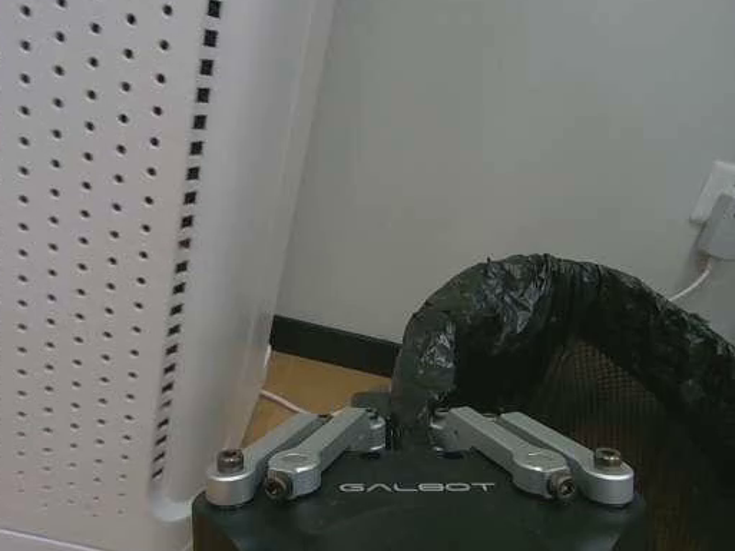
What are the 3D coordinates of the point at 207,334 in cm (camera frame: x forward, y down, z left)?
(35.2, 3.7, 10.0)

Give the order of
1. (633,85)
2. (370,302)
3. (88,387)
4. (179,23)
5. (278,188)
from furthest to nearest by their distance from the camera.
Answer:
(370,302) → (633,85) → (278,188) → (88,387) → (179,23)

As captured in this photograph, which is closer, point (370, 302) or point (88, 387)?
point (88, 387)

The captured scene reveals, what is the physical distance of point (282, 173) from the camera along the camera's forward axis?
0.442 metres

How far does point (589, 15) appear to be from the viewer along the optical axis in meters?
0.694

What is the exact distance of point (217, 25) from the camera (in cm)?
27.9

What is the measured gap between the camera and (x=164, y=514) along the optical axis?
390 mm

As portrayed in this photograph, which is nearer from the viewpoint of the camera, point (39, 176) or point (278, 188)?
point (39, 176)

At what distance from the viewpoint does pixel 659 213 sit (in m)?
0.778

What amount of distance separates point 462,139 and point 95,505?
595 millimetres

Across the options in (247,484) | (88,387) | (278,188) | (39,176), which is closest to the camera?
(247,484)

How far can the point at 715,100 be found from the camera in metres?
0.721

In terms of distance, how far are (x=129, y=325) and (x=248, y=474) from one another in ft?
0.699

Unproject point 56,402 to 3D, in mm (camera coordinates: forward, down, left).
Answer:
(354, 80, 195)

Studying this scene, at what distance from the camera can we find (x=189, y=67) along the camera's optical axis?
0.279 m

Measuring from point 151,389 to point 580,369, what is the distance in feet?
0.830

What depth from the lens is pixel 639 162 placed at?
0.755 meters

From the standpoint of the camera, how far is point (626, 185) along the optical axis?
76.7 cm

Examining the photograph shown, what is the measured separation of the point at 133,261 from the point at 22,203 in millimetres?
66

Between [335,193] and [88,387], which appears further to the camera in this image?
[335,193]

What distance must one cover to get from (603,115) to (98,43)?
2.120 feet

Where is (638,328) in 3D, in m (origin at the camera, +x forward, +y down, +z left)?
(0.296, 0.028, -0.143)

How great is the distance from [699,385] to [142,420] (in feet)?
1.063
